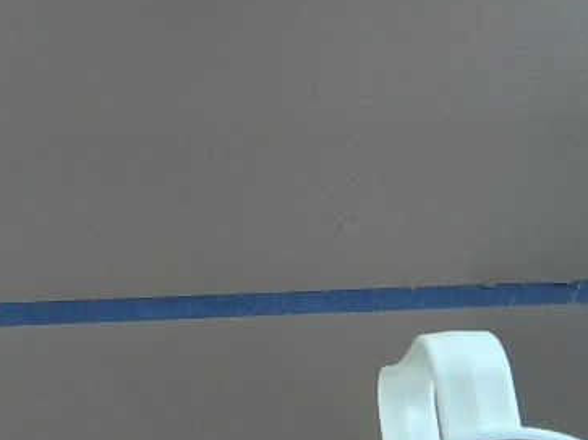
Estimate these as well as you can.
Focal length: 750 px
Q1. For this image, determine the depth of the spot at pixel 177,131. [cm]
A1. Somewhere near 34.1 cm.

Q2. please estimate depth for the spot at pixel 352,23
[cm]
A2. That's 35.9 cm.

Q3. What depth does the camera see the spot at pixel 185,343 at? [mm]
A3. Looks like 315 mm.

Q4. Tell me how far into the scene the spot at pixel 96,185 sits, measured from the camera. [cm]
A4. Close to 33.3 cm.

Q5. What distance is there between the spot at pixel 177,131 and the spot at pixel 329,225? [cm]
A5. It comes to 8.1 cm.

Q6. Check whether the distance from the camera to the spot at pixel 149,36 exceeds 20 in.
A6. no

